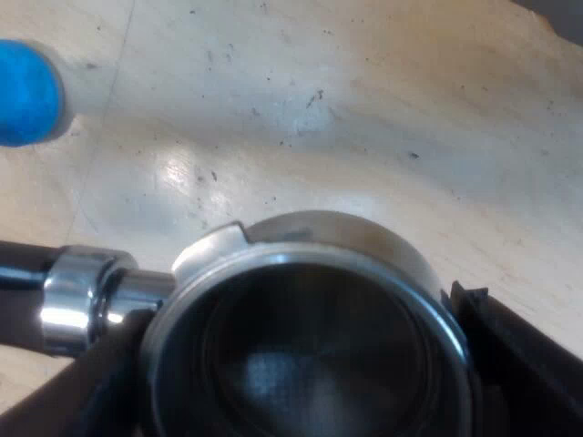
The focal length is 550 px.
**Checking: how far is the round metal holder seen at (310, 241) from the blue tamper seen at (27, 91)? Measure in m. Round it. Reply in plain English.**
Approximately 0.21 meters.

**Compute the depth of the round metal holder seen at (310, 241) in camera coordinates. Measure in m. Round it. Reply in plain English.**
Depth: 0.10 meters.

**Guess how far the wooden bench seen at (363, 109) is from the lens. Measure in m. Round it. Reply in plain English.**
It's roughly 0.26 meters from the lens.

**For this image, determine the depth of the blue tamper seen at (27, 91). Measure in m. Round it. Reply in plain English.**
I'd say 0.26 meters.

